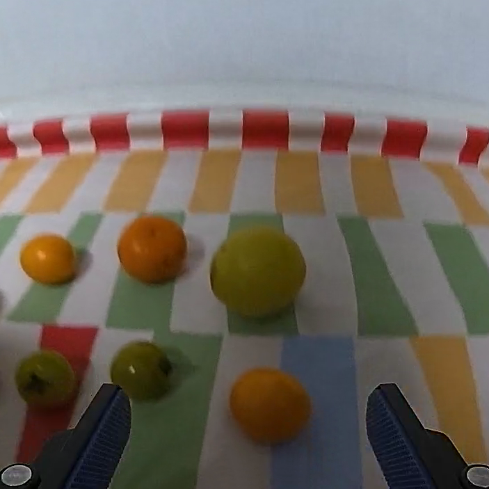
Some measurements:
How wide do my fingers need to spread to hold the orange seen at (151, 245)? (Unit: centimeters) About 4.1 centimeters
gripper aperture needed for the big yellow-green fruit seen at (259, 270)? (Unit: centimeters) About 4.7 centimeters
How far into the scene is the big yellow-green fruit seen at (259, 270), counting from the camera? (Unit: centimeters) About 21.1 centimeters
